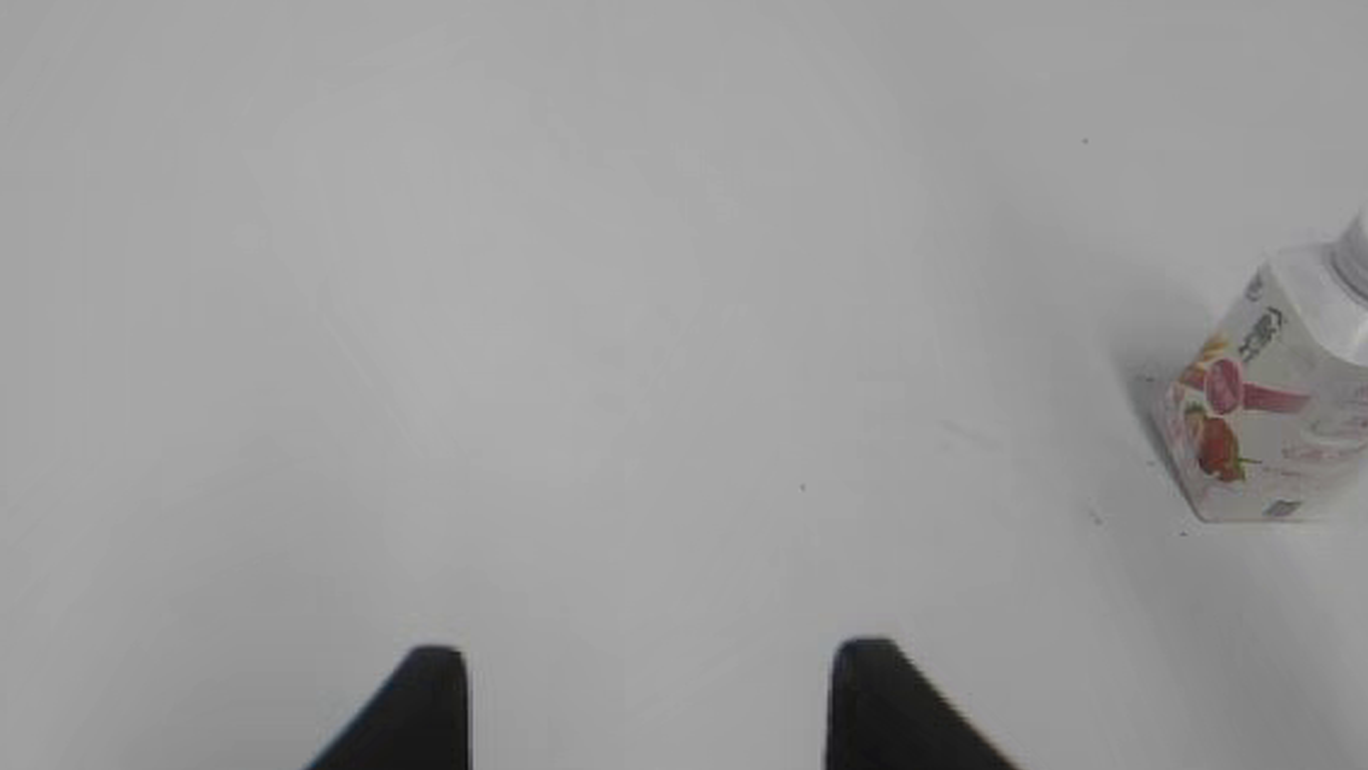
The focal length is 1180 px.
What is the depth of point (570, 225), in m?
0.520
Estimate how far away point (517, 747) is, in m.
0.352
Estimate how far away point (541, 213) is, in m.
0.525
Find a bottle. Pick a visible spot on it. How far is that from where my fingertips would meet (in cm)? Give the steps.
Where the fingertips would meet: pixel (652, 731), depth ≈ 12.0 cm
Bottle: pixel (1277, 409), depth ≈ 38.7 cm
Forward = object depth - fingertip depth = 38.7 - 12.0 = 26.7 cm
Right of the fingertips ≈ 20.8 cm
Down from the fingertips ≈ -2.6 cm
Straight-line distance = sqrt(forward^2 + right^2 + down^2) = sqrt(26.7^2 + 20.8^2 + (-2.6)^2) = 33.9 cm
